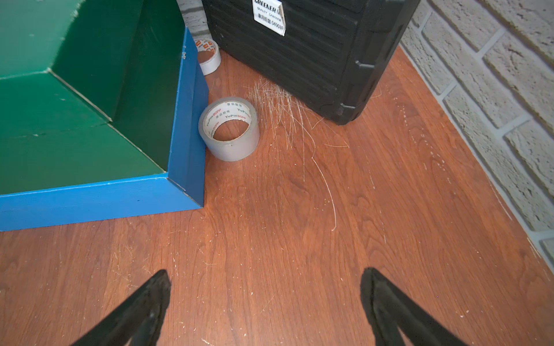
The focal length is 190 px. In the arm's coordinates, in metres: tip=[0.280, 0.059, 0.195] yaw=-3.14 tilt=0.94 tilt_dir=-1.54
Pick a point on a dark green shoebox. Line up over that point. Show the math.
Dark green shoebox: pixel (45, 105)
Where the gripper would land: (276, 279)
Error right in the image ≈ -0.129 m
Error up in the image ≈ 0.082 m
Image right, in the arm's axes = (cos(yaw), sin(yaw)) = (cos(-3.14), sin(-3.14)) = (-1.000, -0.002)
Image up, in the arm's axes = (-sin(yaw), cos(yaw)) = (0.002, -1.000)
Move = error right × image right + error up × image up = -0.129 × (-1.000, -0.002) + 0.082 × (0.002, -1.000) = (0.129, -0.082) m
Goal = tip + move = (0.280, 0.059) + (0.129, -0.082) = (0.409, -0.023) m
Length of the move = √(0.129² + (-0.082)²) = 0.153 m
Lined up to begin with (within 0.02 m)? 0.153 ≥ 0.02, so no
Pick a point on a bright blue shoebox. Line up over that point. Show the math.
Bright blue shoebox: pixel (89, 200)
Where the gripper would land: (276, 279)
Error right in the image ≈ -0.227 m
Error up in the image ≈ 0.079 m
Image right, in the arm's axes = (cos(yaw), sin(yaw)) = (cos(-3.14), sin(-3.14)) = (-1.000, -0.002)
Image up, in the arm's axes = (-sin(yaw), cos(yaw)) = (0.002, -1.000)
Move = error right × image right + error up × image up = -0.227 × (-1.000, -0.002) + 0.079 × (0.002, -1.000) = (0.227, -0.079) m
Goal = tip + move = (0.280, 0.059) + (0.227, -0.079) = (0.507, -0.020) m
Length of the move = √(0.227² + (-0.079)²) = 0.240 m
Lined up to begin with (within 0.02 m)? 0.240 ≥ 0.02, so no
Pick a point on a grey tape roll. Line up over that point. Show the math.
Grey tape roll: pixel (228, 128)
Where the gripper would land: (276, 279)
Error right in the image ≈ -0.087 m
Error up in the image ≈ 0.235 m
Image right, in the arm's axes = (cos(yaw), sin(yaw)) = (cos(-3.14), sin(-3.14)) = (-1.000, -0.002)
Image up, in the arm's axes = (-sin(yaw), cos(yaw)) = (0.002, -1.000)
Move = error right × image right + error up × image up = -0.087 × (-1.000, -0.002) + 0.235 × (0.002, -1.000) = (0.087, -0.235) m
Goal = tip + move = (0.280, 0.059) + (0.087, -0.235) = (0.367, -0.176) m
Length of the move = √(0.087² + (-0.235)²) = 0.251 m
Lined up to begin with (within 0.02 m)? 0.251 ≥ 0.02, so no
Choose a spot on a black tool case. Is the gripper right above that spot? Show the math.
Black tool case: pixel (299, 53)
Where the gripper would land: (276, 279)
Error right in the image ≈ 0.038 m
Error up in the image ≈ 0.281 m
Image right, in the arm's axes = (cos(yaw), sin(yaw)) = (cos(-3.14), sin(-3.14)) = (-1.000, -0.002)
Image up, in the arm's axes = (-sin(yaw), cos(yaw)) = (0.002, -1.000)
Move = error right × image right + error up × image up = 0.038 × (-1.000, -0.002) + 0.281 × (0.002, -1.000) = (-0.037, -0.281) m
Goal = tip + move = (0.280, 0.059) + (-0.037, -0.281) = (0.243, -0.222) m
Length of the move = √((-0.037)² + (-0.281)²) = 0.283 m
Lined up (within 0.02 m)? 0.283 ≥ 0.02, so no
